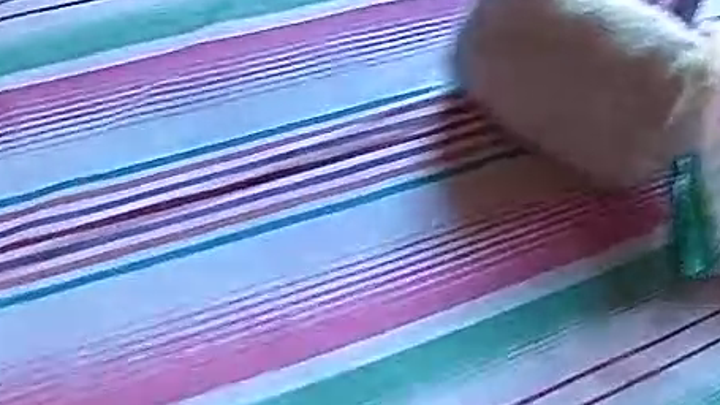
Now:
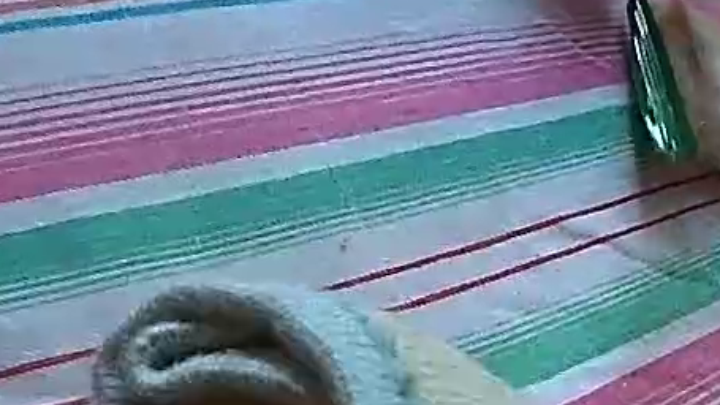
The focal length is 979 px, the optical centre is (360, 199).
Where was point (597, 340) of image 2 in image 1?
out of view
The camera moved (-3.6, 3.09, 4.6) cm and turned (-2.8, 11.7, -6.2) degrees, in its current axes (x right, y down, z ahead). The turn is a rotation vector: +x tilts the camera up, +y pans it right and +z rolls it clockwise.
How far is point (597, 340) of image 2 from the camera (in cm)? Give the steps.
In image 1: out of view, so can't triangulate
Estimated depth ≈ 20.1 cm
